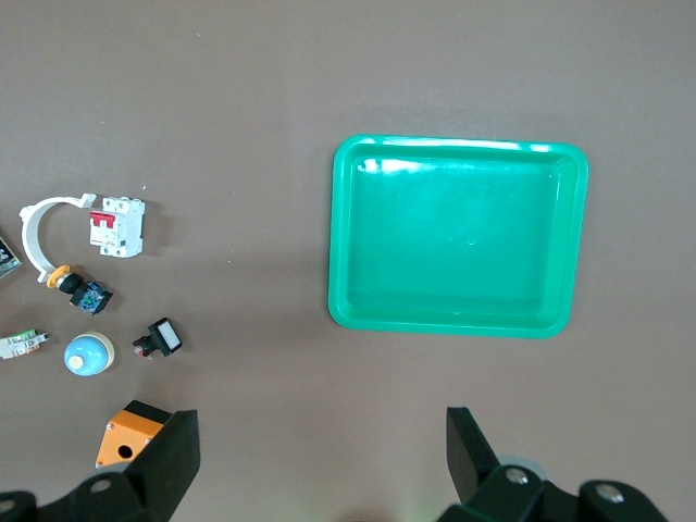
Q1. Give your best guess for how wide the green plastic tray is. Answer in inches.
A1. ~13.1 inches.

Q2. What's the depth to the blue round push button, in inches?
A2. ~23.8 inches.

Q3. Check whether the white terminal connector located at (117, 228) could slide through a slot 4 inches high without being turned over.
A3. Yes.

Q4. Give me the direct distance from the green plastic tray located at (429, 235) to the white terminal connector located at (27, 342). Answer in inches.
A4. ~23.8 inches.

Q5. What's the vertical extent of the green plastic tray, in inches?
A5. ~1.0 inches.

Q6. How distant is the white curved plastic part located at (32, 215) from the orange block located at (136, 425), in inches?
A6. ~13.0 inches.

